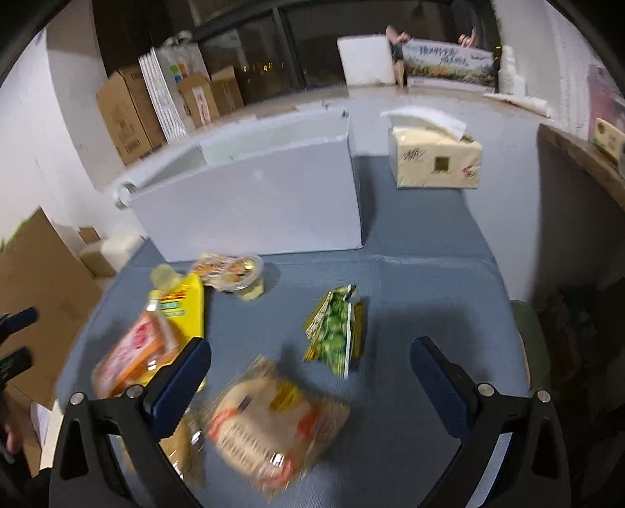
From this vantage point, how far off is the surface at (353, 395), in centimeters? 15.0 cm
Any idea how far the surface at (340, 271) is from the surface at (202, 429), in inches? 7.4 in
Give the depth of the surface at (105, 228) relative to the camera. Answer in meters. 0.789 m
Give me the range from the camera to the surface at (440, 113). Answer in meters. 0.244 m
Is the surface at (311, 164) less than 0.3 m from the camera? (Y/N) Y
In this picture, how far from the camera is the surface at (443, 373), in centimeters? 7.4 cm
